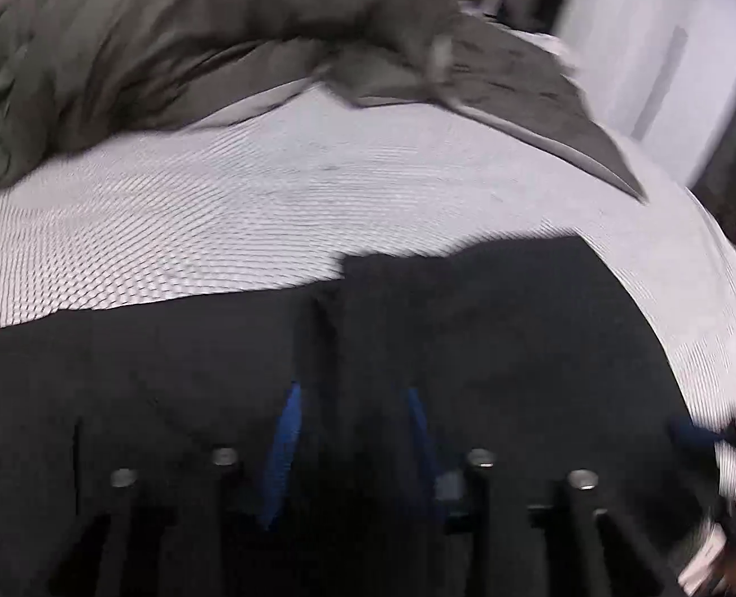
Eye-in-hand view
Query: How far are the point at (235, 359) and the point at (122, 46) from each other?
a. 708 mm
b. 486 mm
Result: b. 486 mm
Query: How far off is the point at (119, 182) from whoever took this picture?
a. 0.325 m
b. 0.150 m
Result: a. 0.325 m
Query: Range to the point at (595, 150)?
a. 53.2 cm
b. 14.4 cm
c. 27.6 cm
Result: a. 53.2 cm
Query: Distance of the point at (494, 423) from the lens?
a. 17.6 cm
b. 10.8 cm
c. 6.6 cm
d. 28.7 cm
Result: a. 17.6 cm
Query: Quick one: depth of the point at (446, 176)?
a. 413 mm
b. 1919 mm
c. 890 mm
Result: a. 413 mm
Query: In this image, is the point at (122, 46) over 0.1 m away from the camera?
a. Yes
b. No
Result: a. Yes
